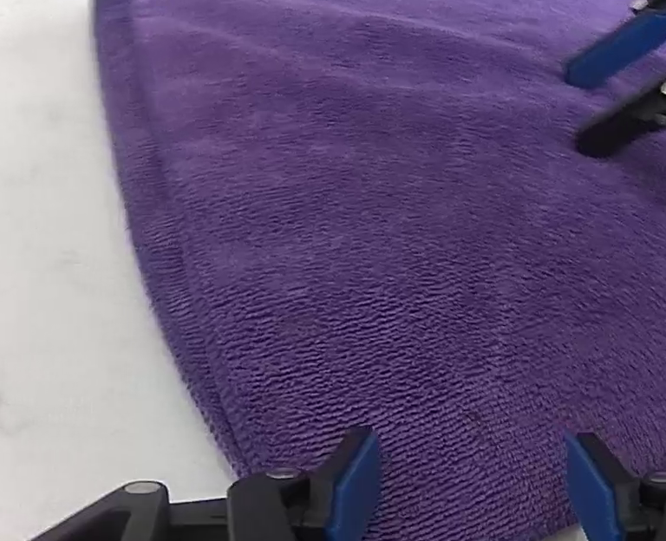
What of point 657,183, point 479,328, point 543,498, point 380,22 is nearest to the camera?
point 543,498

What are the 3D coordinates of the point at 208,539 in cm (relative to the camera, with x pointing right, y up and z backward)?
(-2.2, -4.3, -9.9)

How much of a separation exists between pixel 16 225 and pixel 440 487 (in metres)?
0.174

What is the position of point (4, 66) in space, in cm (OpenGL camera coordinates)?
(-16.6, 9.8, -28.0)

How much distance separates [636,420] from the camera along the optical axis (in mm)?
162

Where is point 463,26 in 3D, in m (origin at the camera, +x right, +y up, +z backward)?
(0.060, 0.121, -0.300)

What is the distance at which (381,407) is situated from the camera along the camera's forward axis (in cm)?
16.2

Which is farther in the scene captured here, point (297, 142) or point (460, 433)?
point (297, 142)

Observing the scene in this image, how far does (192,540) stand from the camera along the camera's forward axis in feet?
0.324

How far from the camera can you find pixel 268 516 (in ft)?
0.295

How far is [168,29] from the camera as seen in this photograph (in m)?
0.284

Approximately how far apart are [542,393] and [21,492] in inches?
5.89

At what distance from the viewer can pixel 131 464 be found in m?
0.170

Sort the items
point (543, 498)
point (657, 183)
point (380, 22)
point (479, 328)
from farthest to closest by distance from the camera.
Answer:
point (380, 22), point (657, 183), point (479, 328), point (543, 498)

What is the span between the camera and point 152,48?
27.4 cm

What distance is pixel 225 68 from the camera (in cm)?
26.4

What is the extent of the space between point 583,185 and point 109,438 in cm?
18.2

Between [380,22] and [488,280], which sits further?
[380,22]

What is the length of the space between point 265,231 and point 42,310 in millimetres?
80

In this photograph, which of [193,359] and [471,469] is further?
[193,359]

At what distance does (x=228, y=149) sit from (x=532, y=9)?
0.637ft

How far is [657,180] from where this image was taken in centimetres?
23.2

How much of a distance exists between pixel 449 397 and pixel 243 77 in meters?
0.164
